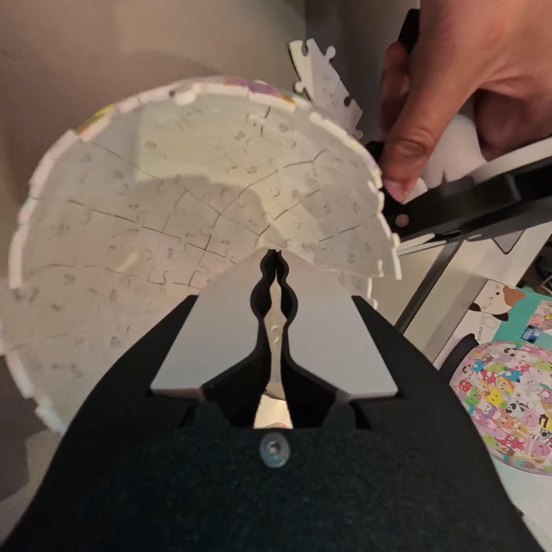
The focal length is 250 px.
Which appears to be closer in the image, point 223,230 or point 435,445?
point 435,445

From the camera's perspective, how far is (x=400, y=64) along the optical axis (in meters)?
0.13

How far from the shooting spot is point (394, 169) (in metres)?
0.12

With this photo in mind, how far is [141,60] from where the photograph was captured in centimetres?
12.4

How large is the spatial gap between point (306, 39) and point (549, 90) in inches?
4.82

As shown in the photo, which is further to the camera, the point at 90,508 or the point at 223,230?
the point at 223,230

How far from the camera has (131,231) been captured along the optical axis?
4.28 inches

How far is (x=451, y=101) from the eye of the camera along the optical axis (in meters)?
0.10

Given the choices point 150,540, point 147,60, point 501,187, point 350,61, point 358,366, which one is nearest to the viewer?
point 150,540

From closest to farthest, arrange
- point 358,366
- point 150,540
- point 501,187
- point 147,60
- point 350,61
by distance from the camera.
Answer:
point 150,540
point 358,366
point 501,187
point 147,60
point 350,61

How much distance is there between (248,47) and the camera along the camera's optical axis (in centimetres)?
14.0

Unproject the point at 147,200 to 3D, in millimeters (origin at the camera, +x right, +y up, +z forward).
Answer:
(-52, 31, 103)

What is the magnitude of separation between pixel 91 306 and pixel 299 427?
0.760 ft

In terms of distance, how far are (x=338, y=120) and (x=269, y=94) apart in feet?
0.43

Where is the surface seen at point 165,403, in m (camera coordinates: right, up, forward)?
(-0.026, -0.030, 0.061)

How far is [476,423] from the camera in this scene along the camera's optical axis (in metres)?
0.27

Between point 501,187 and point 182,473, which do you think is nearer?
point 182,473

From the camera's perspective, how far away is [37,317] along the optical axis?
76 mm

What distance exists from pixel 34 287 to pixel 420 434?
0.11m

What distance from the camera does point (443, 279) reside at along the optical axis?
0.918ft

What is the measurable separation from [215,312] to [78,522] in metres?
0.05

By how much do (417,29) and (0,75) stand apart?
19.1 centimetres

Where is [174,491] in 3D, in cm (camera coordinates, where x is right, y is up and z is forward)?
(-1.7, -3.7, 4.4)
